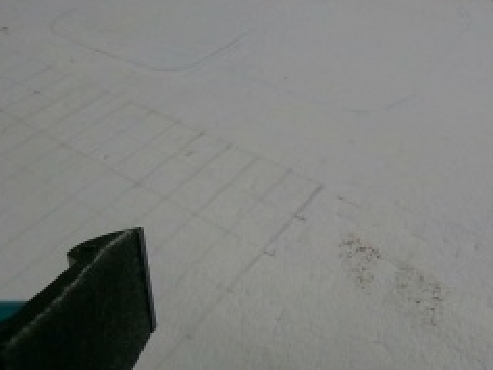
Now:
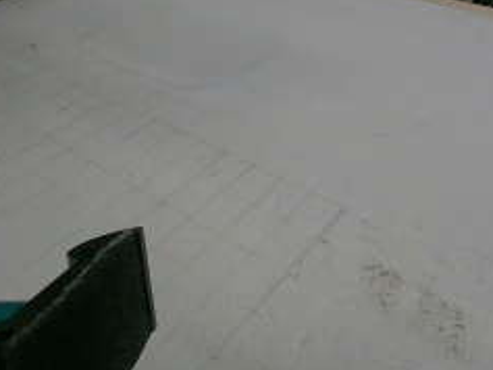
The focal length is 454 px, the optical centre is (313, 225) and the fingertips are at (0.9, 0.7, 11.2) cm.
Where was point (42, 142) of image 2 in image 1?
[14, 125]
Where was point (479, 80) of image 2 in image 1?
[460, 56]
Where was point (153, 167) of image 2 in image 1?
[128, 149]
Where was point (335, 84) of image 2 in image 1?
[314, 62]
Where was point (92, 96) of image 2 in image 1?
[66, 79]
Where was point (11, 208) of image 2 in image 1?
out of view
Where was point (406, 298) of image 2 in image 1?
[383, 272]
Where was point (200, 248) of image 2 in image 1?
[175, 227]
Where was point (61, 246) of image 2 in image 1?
[34, 230]
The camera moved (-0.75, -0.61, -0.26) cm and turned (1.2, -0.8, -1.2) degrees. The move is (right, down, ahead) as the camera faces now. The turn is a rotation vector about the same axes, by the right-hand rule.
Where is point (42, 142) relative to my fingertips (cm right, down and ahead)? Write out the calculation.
In image 1: (14, 125)
Lens distortion: small
Corrected for the turn = (14, 125) rotated by (-1.2, 0.8, 1.2) degrees = (26, 130)
Parallax in x = 26 − 42 = -16 px
Pixels from centre = 26 − 313 = -287 px
Depth = (focal length × move right − pixels from centre × move ahead) ÷ parallax = (454 × (-0.75) − (-287) × (-0.26)) ÷ (-16) = (-340.5 − 74.62) ÷ (-16) = -415.12 ÷ (-16) = 25.9 cm
Right of the camera ≈ -15.6 cm
Down from the camera ≈ -4.8 cm
From the fingertips = (right, down, depth) − fingertips = (-15.6, -4.8, 25.9) − (0.9, 0.7, 11.2) = (-16.5, -5.5, 14.7) cm
Would the fingertips close on that exact spot? no
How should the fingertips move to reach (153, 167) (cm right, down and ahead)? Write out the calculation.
In image 1: (128, 149)
Lens distortion: small
Corrected for the turn = (128, 149) rotated by (-1.2, 0.8, 1.2) degrees = (137, 155)
Parallax in x = 137 − 153 = -16 px
Pixels from centre = 137 − 313 = -176 px
Depth = (focal length × move right − pixels from centre × move ahead) ÷ parallax = (454 × (-0.75) − (-176) × (-0.26)) ÷ (-16) = (-340.5 − 45.76) ÷ (-16) = -386.26 ÷ (-16) = 24.1 cm
Right of the camera = (x − centre x) × depth ÷ focal length = (153 − 313) × 24.1 ÷ 454 = -8.5 cm
Down from the camera = (y − centre y) × depth ÷ focal length = (167 − 225) × 24.1 ÷ 454 = -3.1 cm
From the fingertips = (right, down, depth) − fingertips = (-8.5, -3.1, 24.1) − (0.9, 0.7, 11.2) = (-9.4, -3.8, 12.9) cm
Would the fingertips close on that exact spot? no
